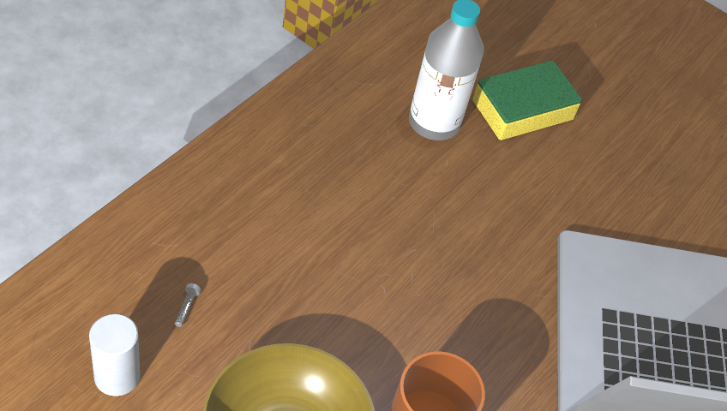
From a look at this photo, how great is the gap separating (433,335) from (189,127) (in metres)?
1.19

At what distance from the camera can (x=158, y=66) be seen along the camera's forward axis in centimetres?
231.8

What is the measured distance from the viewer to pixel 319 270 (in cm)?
118.4

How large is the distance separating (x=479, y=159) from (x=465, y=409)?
343 mm

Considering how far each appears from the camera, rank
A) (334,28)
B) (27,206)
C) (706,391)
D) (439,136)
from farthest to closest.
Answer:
(334,28), (27,206), (439,136), (706,391)

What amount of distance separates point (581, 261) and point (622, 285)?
0.05 metres

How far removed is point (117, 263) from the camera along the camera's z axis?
1154mm

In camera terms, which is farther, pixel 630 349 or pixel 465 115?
pixel 465 115

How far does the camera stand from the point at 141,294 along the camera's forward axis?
1136 mm

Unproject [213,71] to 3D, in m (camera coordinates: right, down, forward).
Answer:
(-0.318, -0.284, 2.331)

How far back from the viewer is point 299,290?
1.17m

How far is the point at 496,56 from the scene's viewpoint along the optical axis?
142.2 centimetres

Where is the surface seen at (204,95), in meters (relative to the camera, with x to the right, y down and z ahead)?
(-0.330, -0.228, 2.287)

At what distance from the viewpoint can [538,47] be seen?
1443 millimetres

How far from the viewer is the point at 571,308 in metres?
1.18

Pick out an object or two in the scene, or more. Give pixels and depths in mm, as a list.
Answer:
- bottle [447, 74]: 1231 mm
- sponge [526, 99]: 1330 mm

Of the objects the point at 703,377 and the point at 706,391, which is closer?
the point at 706,391

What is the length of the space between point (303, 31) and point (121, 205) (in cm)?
126.1
